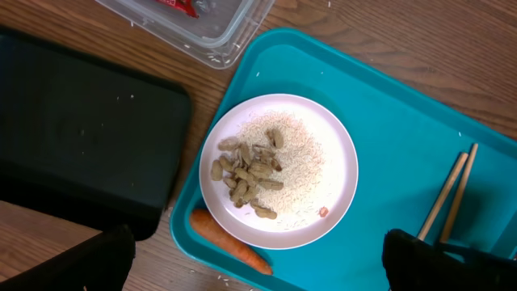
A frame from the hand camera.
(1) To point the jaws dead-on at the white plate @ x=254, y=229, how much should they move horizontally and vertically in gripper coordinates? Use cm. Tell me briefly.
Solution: Shift 0.6 cm to the left and 16.8 cm down.
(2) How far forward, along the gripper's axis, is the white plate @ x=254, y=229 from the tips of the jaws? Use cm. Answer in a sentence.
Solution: The white plate @ x=254, y=229 lies ahead of the gripper tips, along the gripper axis, by 18.0 cm.
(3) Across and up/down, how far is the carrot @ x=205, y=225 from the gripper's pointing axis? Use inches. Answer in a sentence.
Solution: The gripper should go 2.5 in to the left and 5.9 in down.
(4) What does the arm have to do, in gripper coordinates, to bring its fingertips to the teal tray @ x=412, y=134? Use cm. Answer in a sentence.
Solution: You'd move 18.9 cm to the right, 5.6 cm down and 22.5 cm forward.
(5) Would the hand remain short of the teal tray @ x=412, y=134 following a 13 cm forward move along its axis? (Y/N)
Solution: Y
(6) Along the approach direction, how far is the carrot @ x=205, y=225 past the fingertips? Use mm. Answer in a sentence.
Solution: The forward distance from the fingertips along the tool axis to the carrot @ x=205, y=225 is 168 mm.
